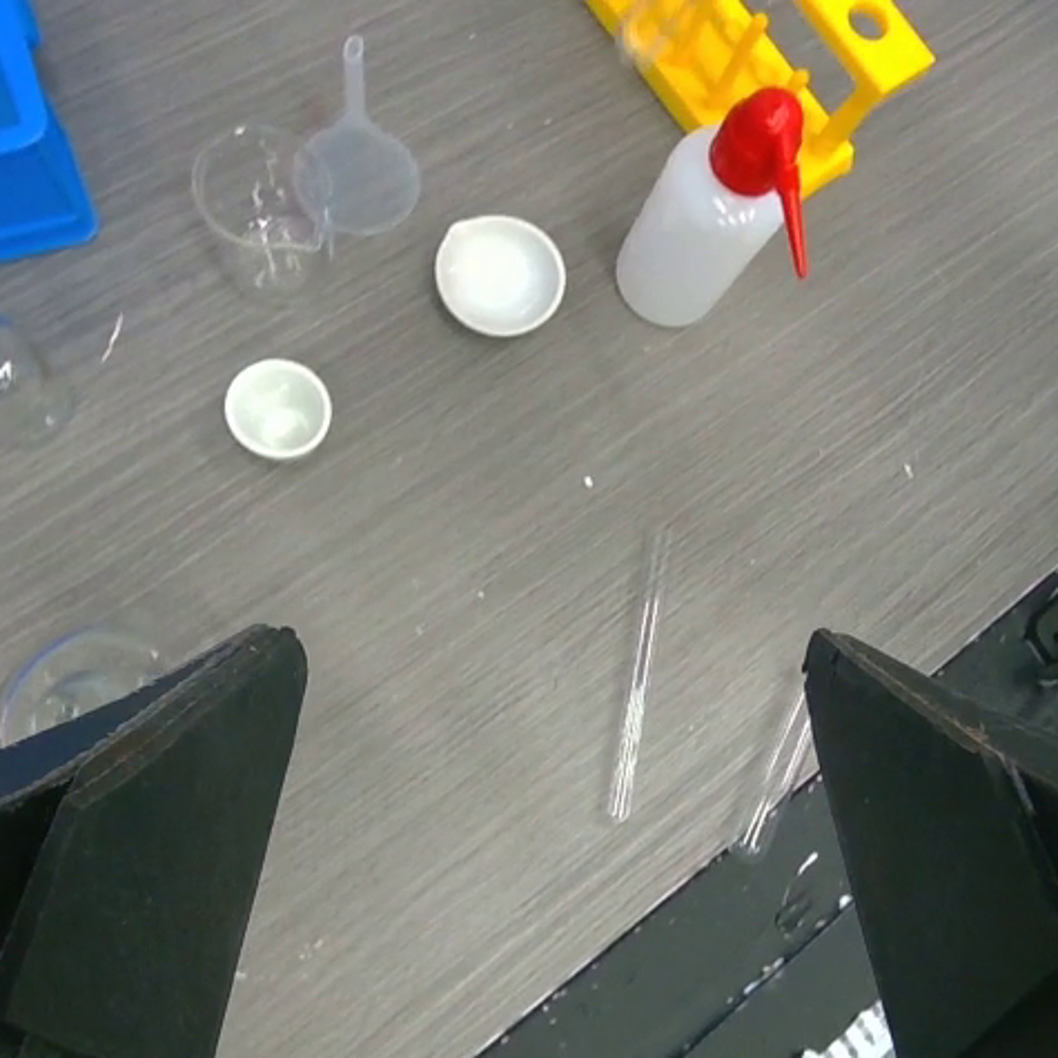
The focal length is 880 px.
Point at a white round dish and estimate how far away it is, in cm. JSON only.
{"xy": [497, 266], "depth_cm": 44.8}
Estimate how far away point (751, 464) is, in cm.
47.2
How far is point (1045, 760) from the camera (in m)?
0.087
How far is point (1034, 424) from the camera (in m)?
0.515
